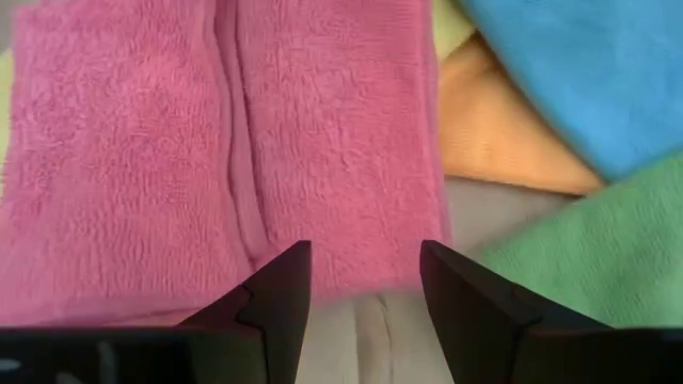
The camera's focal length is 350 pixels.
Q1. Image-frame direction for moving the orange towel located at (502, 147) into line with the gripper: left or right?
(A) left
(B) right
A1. A

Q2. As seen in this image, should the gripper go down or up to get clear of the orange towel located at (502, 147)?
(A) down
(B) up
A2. A

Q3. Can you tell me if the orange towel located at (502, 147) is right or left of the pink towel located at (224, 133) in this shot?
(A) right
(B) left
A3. A

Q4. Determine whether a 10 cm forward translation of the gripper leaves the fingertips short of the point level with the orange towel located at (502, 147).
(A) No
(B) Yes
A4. A

